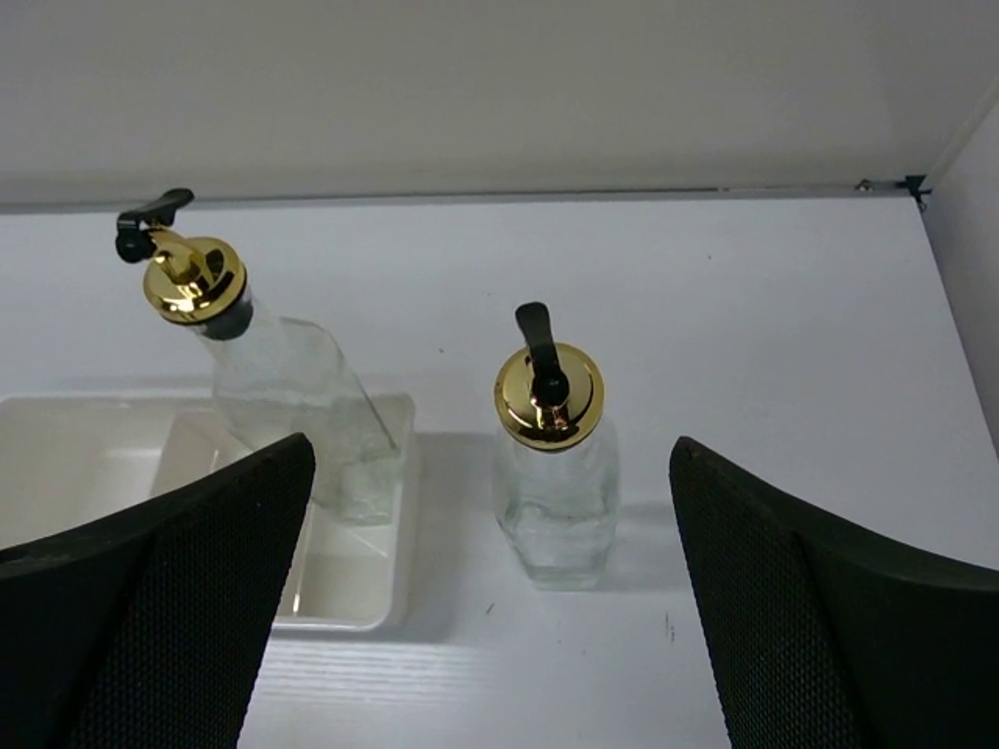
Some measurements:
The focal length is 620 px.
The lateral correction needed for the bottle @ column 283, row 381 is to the left.
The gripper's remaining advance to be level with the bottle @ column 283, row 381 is 9 cm.
